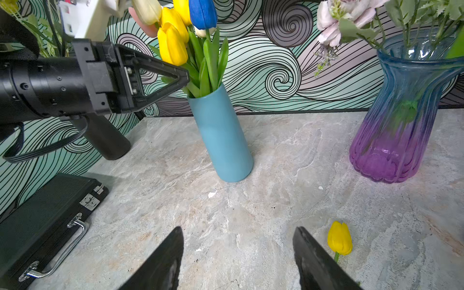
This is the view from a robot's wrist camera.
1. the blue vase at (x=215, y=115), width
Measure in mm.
84 mm
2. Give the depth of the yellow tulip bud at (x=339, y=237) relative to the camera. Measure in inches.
10.2 in
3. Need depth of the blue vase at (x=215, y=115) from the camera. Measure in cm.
29.3 cm
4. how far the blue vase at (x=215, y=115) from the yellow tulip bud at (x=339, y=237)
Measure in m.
0.277 m
